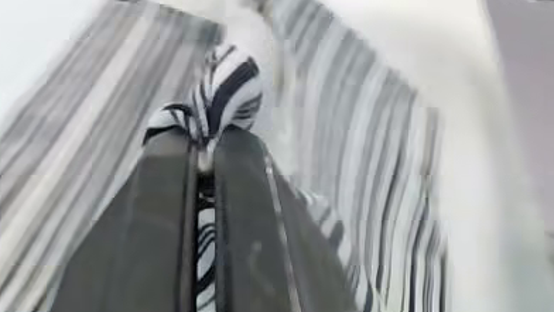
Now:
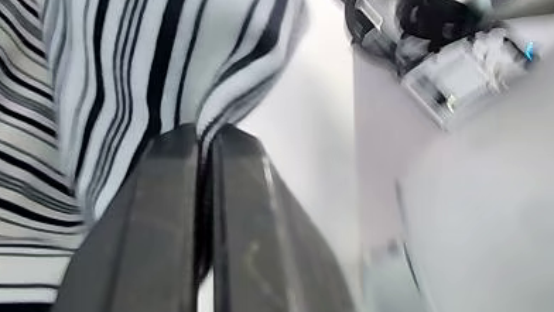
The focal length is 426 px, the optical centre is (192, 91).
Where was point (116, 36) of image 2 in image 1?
hidden
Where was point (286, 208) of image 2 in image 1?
on the gripper
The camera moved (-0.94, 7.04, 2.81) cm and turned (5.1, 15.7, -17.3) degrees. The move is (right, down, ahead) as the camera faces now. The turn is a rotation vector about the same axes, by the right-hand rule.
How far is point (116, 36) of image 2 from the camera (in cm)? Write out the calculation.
Match in image 1: hidden, so can't triangulate
Estimated depth ≈ 10.8 cm
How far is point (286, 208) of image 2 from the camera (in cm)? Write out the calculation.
Match in image 1: it moves with the camera, so can't triangulate
Estimated depth ≈ 6.7 cm
